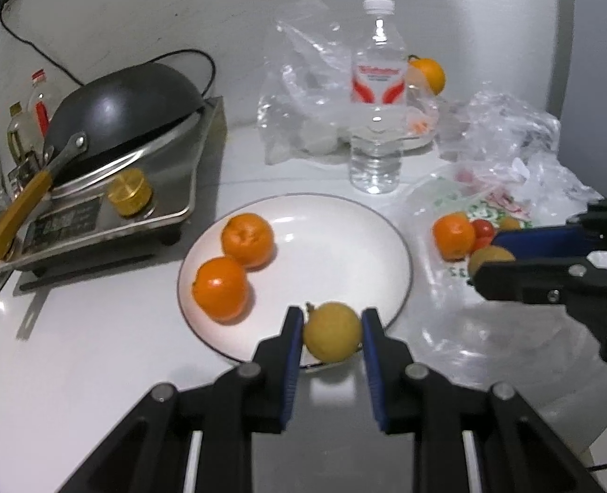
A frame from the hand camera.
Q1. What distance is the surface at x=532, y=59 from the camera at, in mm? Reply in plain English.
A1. The camera depth at the surface at x=532, y=59 is 510 mm.

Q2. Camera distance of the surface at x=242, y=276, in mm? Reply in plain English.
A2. In this image, the depth of the surface at x=242, y=276 is roughly 193 mm.

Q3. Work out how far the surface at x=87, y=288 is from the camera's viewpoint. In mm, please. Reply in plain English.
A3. The photo places the surface at x=87, y=288 at a depth of 248 mm.

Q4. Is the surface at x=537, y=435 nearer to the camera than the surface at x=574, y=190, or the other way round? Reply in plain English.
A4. Comparing the surface at x=574, y=190 and the surface at x=537, y=435, the smaller distance from the camera belongs to the surface at x=537, y=435.

